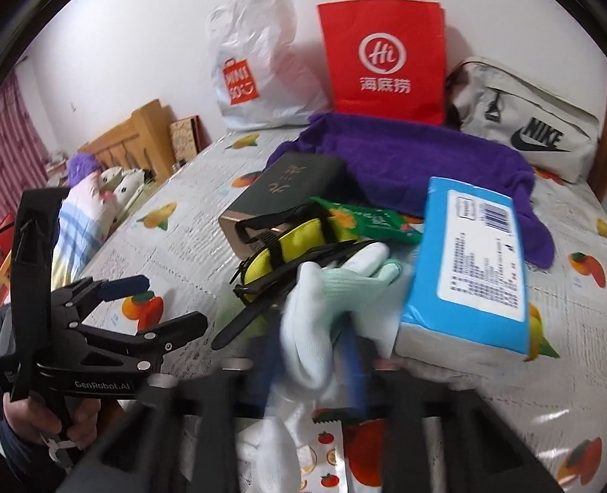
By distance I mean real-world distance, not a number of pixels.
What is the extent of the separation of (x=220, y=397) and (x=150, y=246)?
1.022ft

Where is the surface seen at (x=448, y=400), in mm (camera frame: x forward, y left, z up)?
(58, -47, -50)

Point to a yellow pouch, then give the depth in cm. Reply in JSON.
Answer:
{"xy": [292, 243], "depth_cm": 16.7}

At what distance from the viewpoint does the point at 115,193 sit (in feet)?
3.071

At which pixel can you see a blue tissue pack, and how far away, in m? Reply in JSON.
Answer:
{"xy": [475, 263], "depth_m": 0.132}

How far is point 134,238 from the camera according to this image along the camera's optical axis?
324 mm

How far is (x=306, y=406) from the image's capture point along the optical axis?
0.479 ft

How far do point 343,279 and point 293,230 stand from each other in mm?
71

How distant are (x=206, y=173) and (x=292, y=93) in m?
0.230

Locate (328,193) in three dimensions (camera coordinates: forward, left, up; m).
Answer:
(0.219, -0.023, 0.048)

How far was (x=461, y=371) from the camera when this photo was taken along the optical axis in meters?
0.128

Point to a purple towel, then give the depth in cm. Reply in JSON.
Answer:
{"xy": [419, 160], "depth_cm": 32.4}

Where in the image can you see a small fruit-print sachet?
[327,466]

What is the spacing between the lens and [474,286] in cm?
12.1

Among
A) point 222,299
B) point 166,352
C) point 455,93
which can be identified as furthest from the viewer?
point 455,93

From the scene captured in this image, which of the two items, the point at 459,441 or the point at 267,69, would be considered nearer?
the point at 459,441

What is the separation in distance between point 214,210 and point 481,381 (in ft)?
1.173

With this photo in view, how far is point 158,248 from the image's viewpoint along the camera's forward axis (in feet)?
0.961

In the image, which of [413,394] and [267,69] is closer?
[413,394]

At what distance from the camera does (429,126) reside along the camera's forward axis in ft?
1.112

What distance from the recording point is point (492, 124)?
0.991 feet
